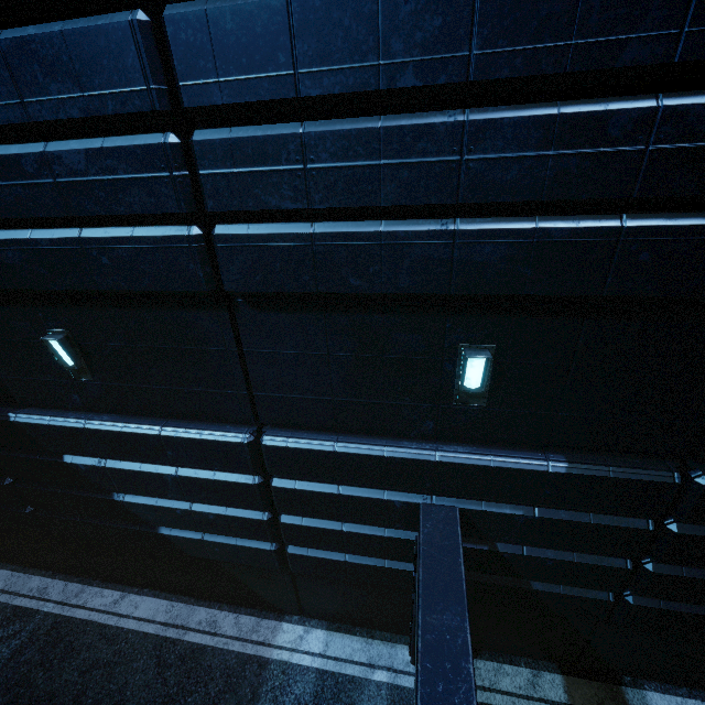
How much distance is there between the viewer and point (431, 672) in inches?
145

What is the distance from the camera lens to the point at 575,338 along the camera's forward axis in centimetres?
408

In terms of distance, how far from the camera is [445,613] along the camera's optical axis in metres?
4.16

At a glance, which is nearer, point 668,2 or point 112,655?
point 668,2

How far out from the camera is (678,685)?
7160mm

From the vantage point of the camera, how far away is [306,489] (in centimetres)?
589

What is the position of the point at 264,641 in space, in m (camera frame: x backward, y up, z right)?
(-8.18, -6.71, -2.03)

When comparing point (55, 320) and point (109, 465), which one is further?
point (109, 465)

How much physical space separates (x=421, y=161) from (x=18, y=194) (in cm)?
473

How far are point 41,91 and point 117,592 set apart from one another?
1108cm

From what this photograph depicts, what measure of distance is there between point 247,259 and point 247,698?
8.93 m

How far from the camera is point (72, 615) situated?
888 centimetres

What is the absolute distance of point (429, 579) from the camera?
450cm

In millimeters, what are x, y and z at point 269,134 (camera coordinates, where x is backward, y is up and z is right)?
(-3432, 2118, -810)

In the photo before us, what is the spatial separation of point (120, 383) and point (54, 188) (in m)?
2.95

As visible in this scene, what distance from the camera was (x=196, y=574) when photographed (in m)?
8.45

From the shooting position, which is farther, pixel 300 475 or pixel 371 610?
pixel 371 610

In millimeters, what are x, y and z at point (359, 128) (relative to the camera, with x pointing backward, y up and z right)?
(-3271, 2080, 66)

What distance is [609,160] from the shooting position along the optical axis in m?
3.06

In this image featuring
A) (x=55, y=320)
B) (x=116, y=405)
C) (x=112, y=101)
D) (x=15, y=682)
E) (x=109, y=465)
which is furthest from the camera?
(x=15, y=682)

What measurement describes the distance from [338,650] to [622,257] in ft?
30.8

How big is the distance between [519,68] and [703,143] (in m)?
1.64

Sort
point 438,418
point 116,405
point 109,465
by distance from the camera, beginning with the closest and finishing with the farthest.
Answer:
point 438,418 → point 116,405 → point 109,465
